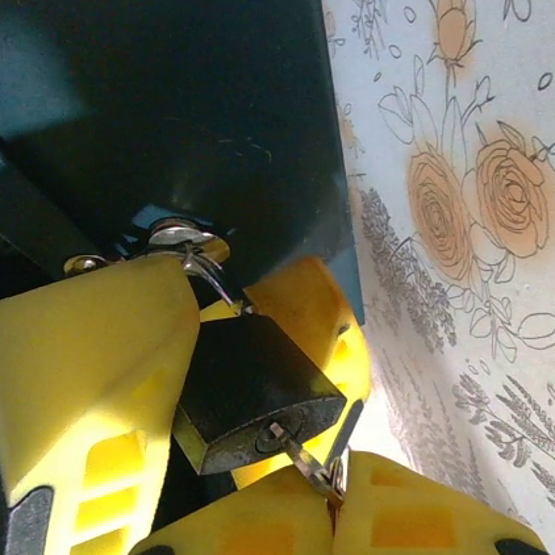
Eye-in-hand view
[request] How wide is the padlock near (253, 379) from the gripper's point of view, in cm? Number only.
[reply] 2.6
